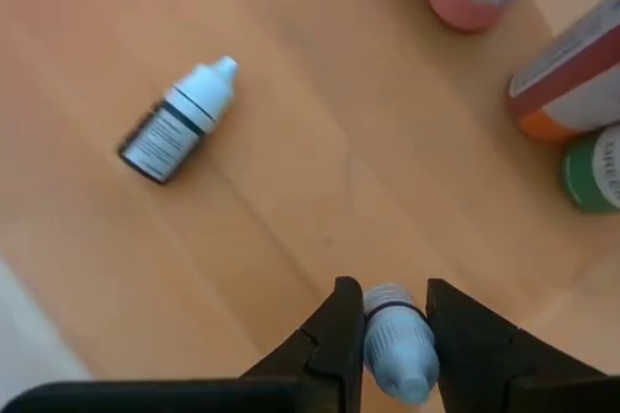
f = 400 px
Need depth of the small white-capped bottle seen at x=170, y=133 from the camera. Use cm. 13.0 cm from the camera.
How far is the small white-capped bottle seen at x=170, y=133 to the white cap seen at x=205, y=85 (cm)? Roughly 2.0 cm in a straight line.
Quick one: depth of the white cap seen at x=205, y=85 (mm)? It's 132 mm away.
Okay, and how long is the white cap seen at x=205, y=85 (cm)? close to 2.1 cm
